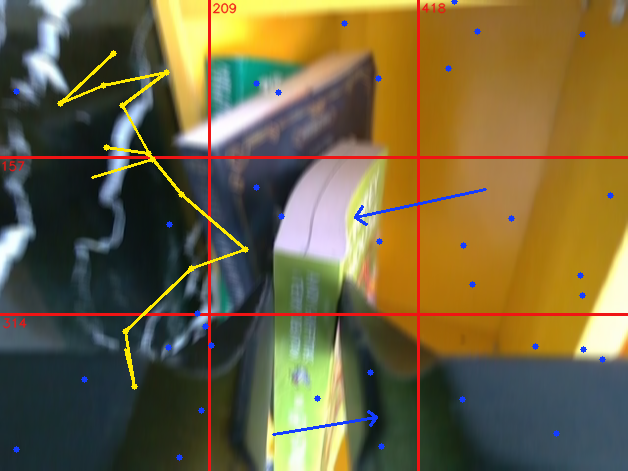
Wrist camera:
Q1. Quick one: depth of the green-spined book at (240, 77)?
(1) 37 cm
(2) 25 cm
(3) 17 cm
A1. (3)

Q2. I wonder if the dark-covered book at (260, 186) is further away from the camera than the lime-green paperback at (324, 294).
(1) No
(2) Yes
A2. (2)

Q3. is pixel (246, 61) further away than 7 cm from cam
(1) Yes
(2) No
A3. (1)

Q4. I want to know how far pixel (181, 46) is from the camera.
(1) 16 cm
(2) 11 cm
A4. (1)

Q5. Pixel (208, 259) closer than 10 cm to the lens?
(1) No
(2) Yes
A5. (1)

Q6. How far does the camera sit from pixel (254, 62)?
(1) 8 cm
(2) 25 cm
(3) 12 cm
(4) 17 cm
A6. (4)

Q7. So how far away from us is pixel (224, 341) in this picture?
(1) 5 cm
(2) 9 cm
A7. (2)

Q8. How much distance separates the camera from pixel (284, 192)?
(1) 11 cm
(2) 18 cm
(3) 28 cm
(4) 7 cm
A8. (2)

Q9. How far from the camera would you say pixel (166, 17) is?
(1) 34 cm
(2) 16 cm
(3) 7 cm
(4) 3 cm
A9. (2)

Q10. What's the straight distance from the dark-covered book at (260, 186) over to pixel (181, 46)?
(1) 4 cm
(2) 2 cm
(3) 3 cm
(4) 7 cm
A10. (4)

